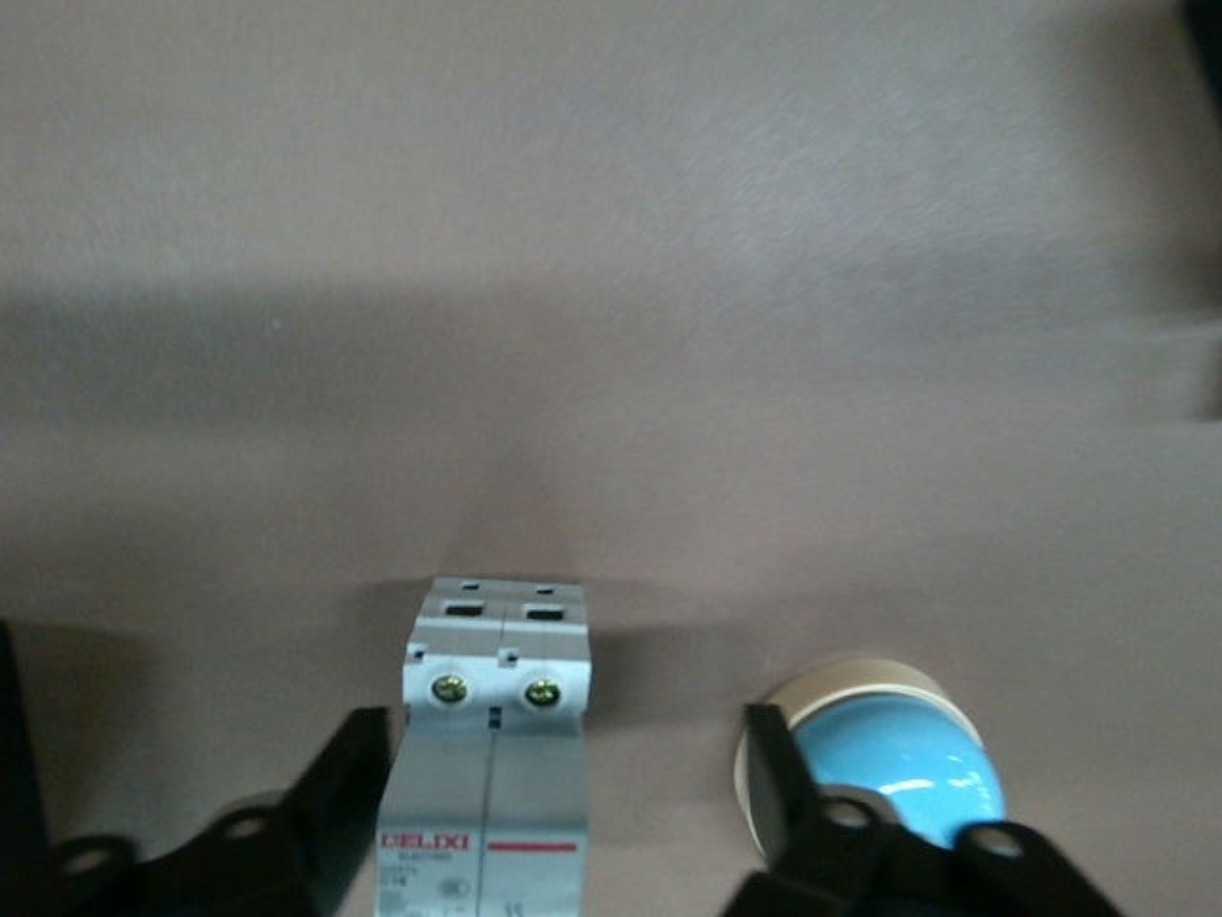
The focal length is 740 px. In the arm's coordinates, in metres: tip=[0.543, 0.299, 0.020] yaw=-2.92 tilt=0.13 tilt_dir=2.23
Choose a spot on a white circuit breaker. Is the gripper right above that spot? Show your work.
White circuit breaker: pixel (489, 767)
Going straight down, the gripper lands at: (566, 730)
Offset right in the image ≈ -0.013 m
Offset up in the image ≈ 0.011 m (measured in the arm's xy plane; from this camera angle, the point appears below the landing spot)
Image right, in the arm's axes = (cos(yaw), sin(yaw)) = (cos(-2.92), sin(-2.92)) = (-0.976, -0.220)
Image up, in the arm's axes = (-sin(yaw), cos(yaw)) = (0.220, -0.976)
Move = offset right × image right + offset up × image up = -0.013 × (-0.976, -0.220) + 0.011 × (0.220, -0.976) = (0.015, -0.008) m
New position = tip + move = (0.543, 0.299) + (0.015, -0.008) = (0.558, 0.291) m
Length of the move = √(0.015² + (-0.008)²) = 0.017 m
Lined up (within 0.02 m)? 0.017 < 0.02, so yes
